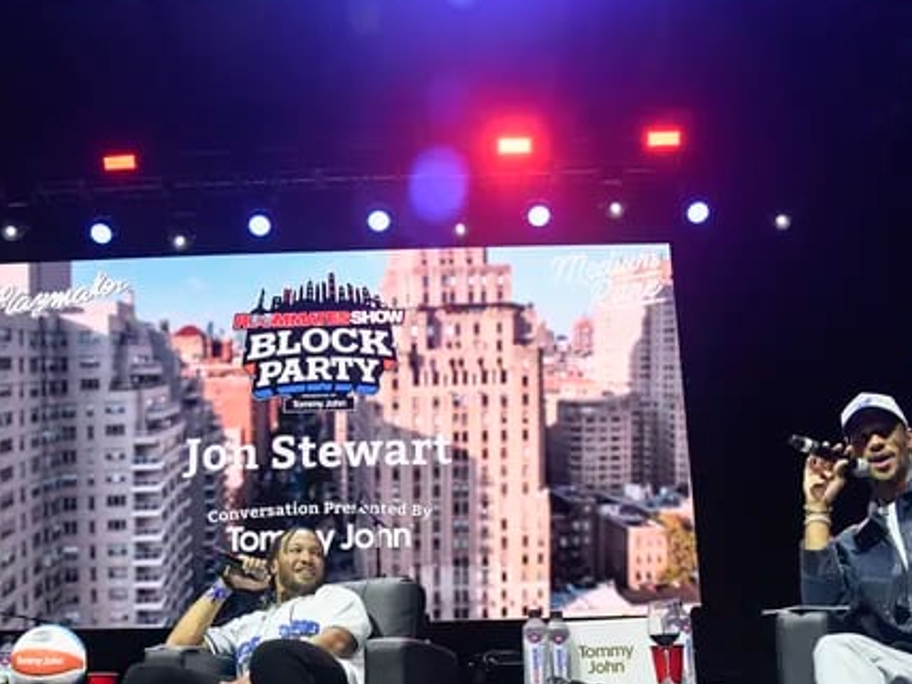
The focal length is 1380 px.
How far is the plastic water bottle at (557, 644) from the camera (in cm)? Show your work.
Edge pixels: (558, 612), (558, 683)
Actual span ≈ 18.7 cm
Span in pixels = 683 - 612 = 71 px
Distance from the camera = focal length × actual span / span in pixels = 1380 × 18.7 / 71 = 363.5 cm
